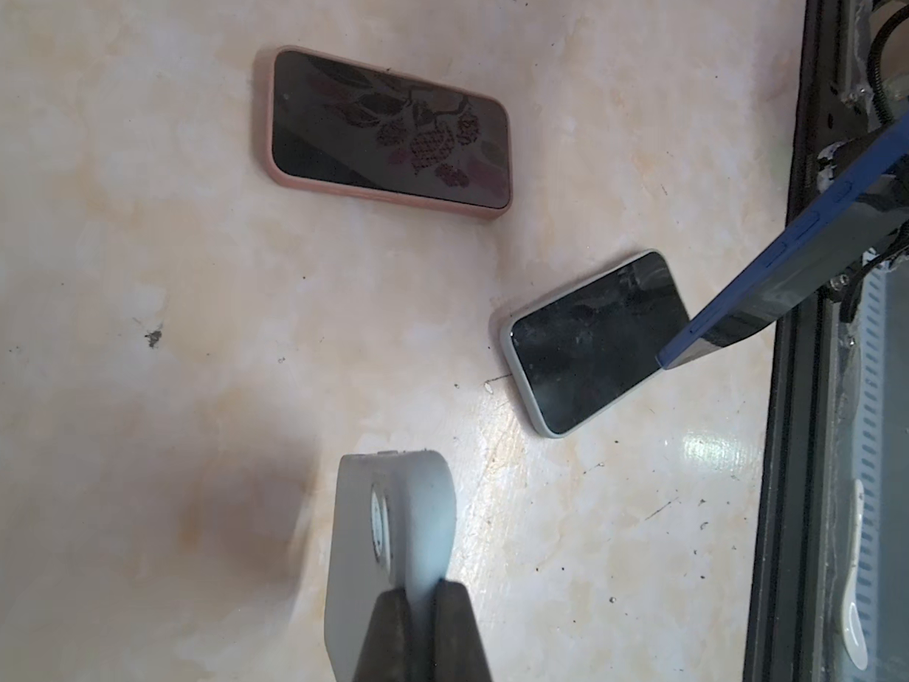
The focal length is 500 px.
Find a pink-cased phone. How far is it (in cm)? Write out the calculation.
Location: (482, 171)
Endpoints: (264, 112), (510, 152)
Apparent span = √((510 − 264)² + (152 − 112)²) = 249 px
True span ≈ 14.9 cm
Depth = focal length × true span ÷ apparent span = 500 × 14.9 ÷ 249 = 29.9 cm
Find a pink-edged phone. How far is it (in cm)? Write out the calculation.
Location: (379, 134)
Endpoints: (268, 113), (510, 152)
Apparent span = √((510 − 268)² + (152 − 113)²) = 245 px
True span ≈ 14.7 cm
Depth = focal length × true span ÷ apparent span = 500 × 14.7 ÷ 245 = 30.0 cm
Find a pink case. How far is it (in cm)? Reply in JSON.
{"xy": [291, 181], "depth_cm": 26.4}
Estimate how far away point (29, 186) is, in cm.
22.6
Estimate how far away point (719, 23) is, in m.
0.435
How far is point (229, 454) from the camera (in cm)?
23.8
